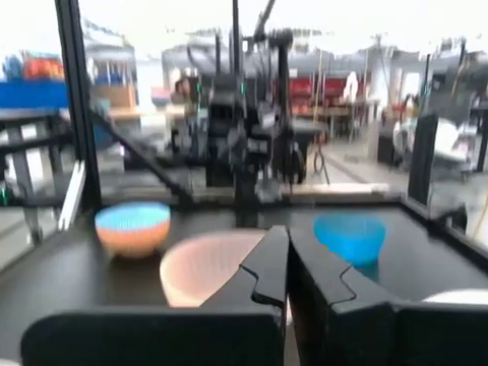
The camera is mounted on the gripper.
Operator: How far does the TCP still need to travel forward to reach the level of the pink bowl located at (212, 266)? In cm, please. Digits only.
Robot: 27.6
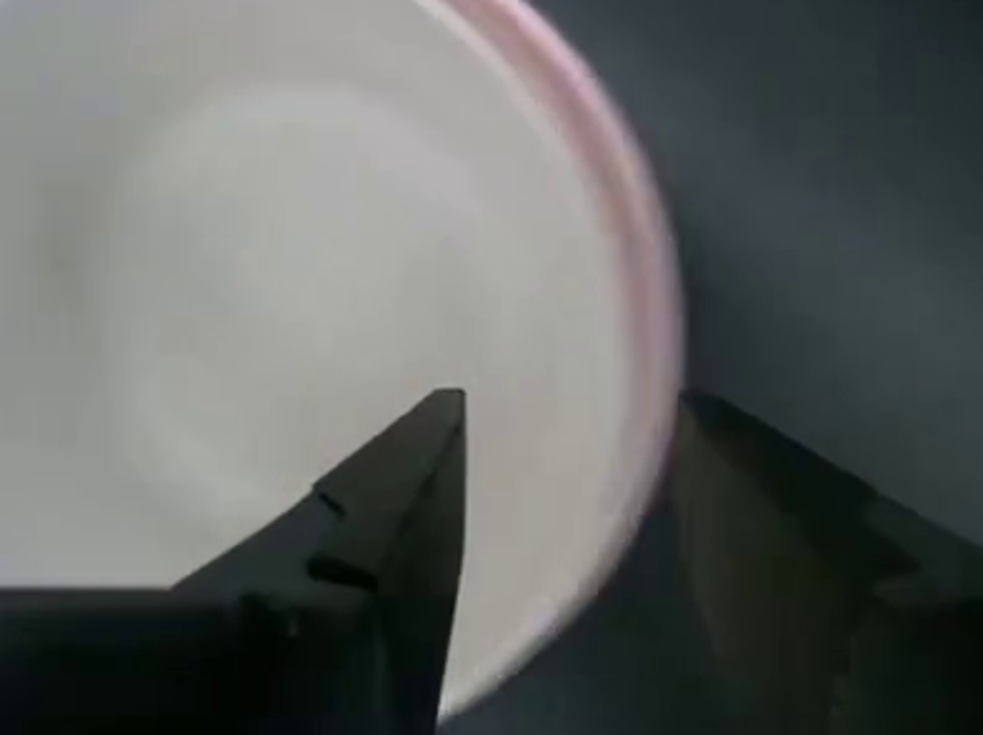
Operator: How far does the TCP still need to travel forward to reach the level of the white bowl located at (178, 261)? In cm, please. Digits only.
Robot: 10.0
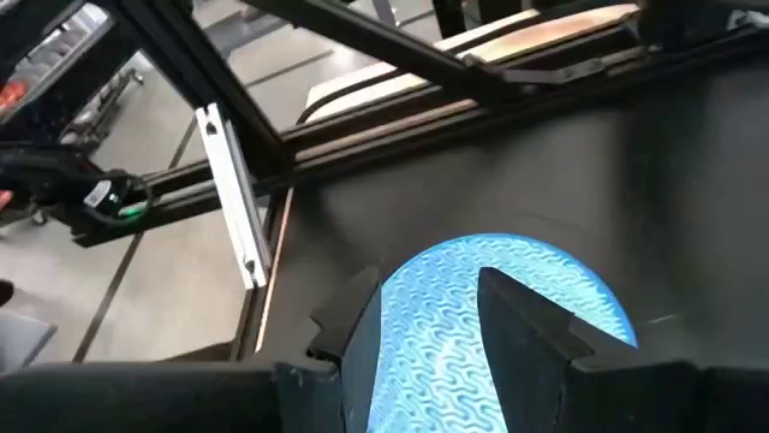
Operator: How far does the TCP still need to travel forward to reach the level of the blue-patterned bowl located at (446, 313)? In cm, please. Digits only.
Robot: 9.4
